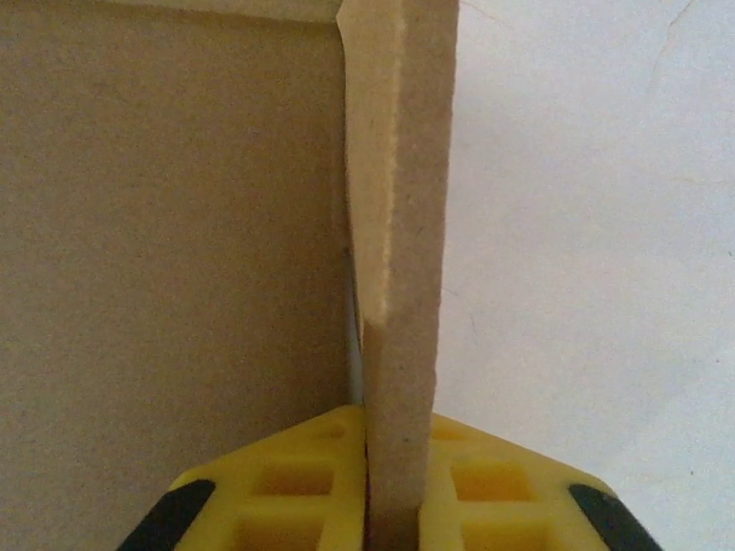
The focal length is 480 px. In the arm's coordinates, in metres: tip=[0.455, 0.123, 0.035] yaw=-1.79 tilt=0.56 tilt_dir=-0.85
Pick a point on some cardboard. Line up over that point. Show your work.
Cardboard: at (175, 231)
Spot straight below the gripper: (367, 406)
Offset right in the picture ≈ -0.040 m
Offset up in the picture ≈ 0.039 m
Picture right, in the arm's axes = (cos(yaw), sin(yaw)) = (cos(-1.79), sin(-1.79)) = (-0.217, -0.976)
Picture up, in the arm's axes = (-sin(yaw), cos(yaw)) = (0.976, -0.217)
Move = offset right × picture right + offset up × picture up = -0.040 × (-0.217, -0.976) + 0.039 × (0.976, -0.217) = (0.047, 0.031) m
Goal = tip + move = (0.455, 0.123) + (0.047, 0.031) = (0.502, 0.154) m
Length of the move = √(0.047² + 0.031²) = 0.056 m
Lined up already (within 0.02 m)? 0.056 ≥ 0.02, so no
